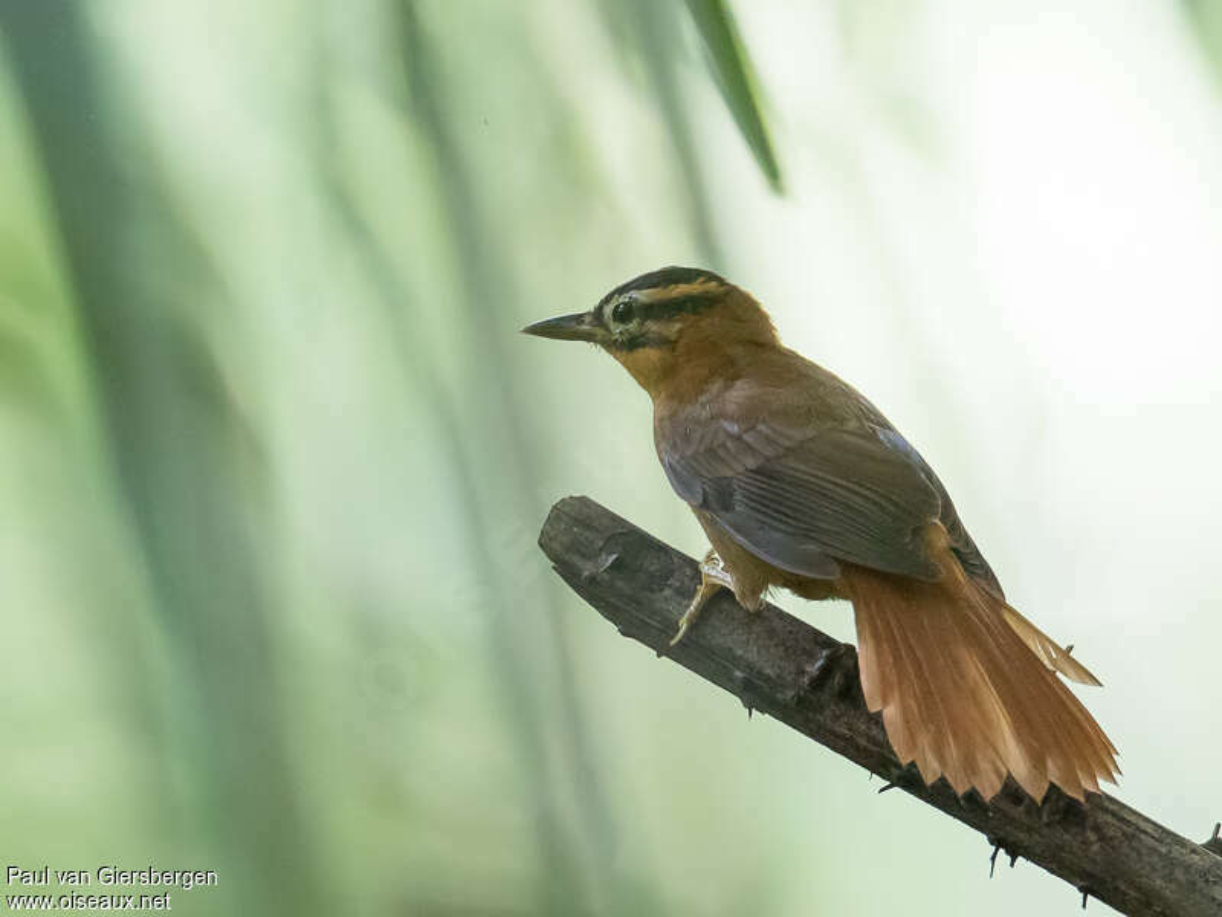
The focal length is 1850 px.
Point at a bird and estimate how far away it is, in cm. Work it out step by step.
Location: (843, 537)
Edge pixels: (619, 285), (1082, 798)
Size in pixels = √((1082 − 619)² + (798 − 285)²) = 691 px
Physical size ≈ 12.7 cm
Distance from the camera = focal length × physical size / size in pixels = 1850 × 12.7 / 691 = 34.0 cm
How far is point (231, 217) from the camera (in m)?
0.409
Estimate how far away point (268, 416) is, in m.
0.406
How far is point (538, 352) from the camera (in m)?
0.423
